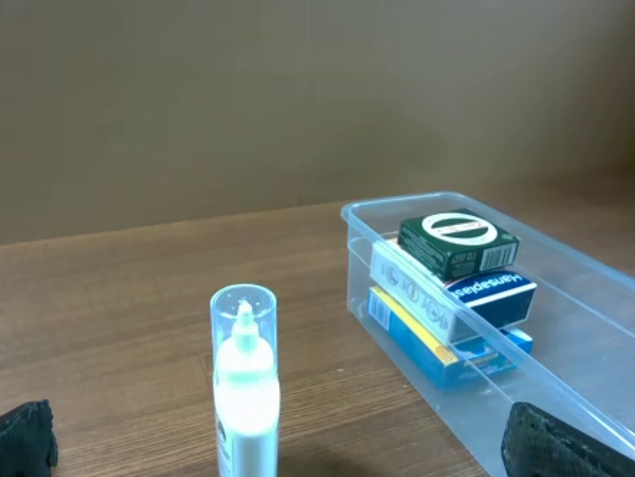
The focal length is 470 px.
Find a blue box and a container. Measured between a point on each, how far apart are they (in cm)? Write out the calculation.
Blue box: at (439, 359), depth ≈ 31.5 cm
Container: at (631, 368), depth ≈ 31.5 cm
Gap across the image ≈ 13.1 cm
Depth gap = 31.5 - 31.5 = 0.0 cm
Total distance = √(gap across the image² + depth gap²) = √(13.1² + 0.0²) = 13.1 cm
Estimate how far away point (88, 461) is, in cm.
29.4
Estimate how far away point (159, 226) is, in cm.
60.7
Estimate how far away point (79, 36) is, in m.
0.487
